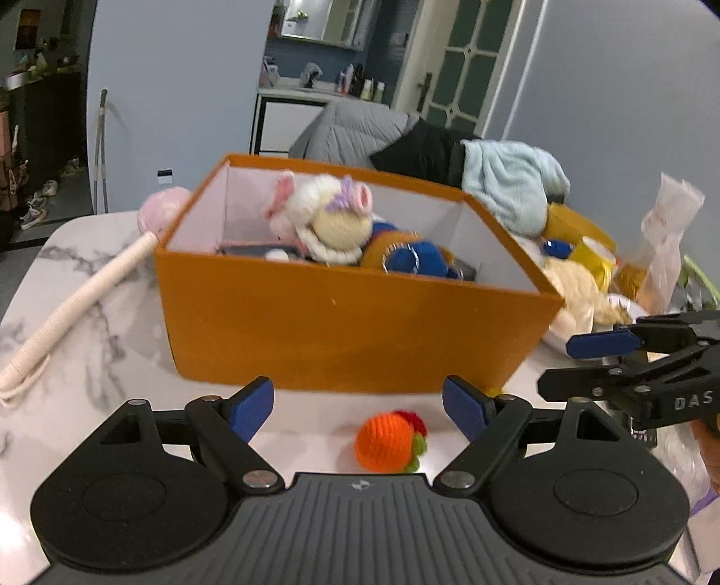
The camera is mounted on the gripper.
> is pixel 139,165 nearer to camera compared to pixel 277,66
Return a boolean.
true
> Could you tell me how far apart pixel 566,227 and pixel 566,187 really are? Tell me briefly.
Looks like 0.6 feet.
> How far is it from pixel 277,66 over to pixel 355,52? Answer in a sentence.
They're about 1.8 feet apart.
> Tell me the distance from the viewpoint to pixel 635,352. Answer in a sentence.
It's roughly 0.6 feet from the lens.
